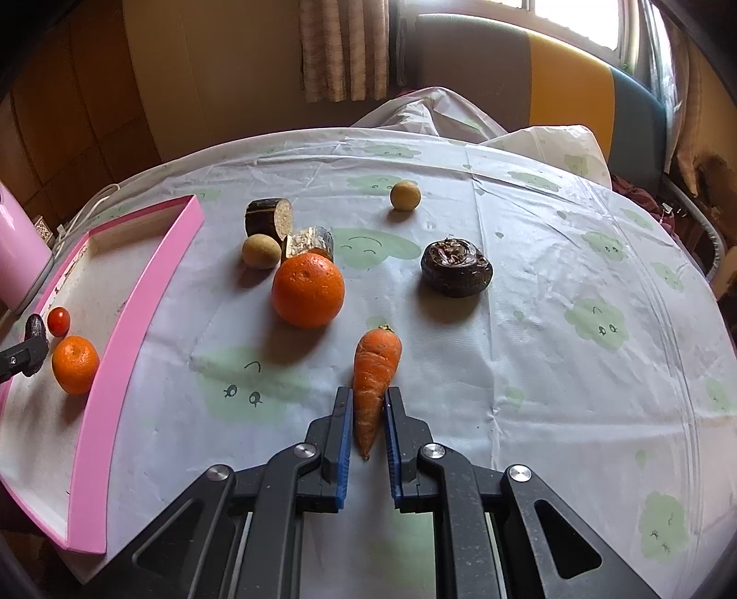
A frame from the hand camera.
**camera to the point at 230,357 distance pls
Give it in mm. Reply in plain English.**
Its depth is about 145 mm.

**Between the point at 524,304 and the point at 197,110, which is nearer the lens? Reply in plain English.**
The point at 524,304 is in front.

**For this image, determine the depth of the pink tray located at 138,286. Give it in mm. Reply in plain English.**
144 mm from the camera.

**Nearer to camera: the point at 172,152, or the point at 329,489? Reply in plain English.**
The closer one is the point at 329,489.

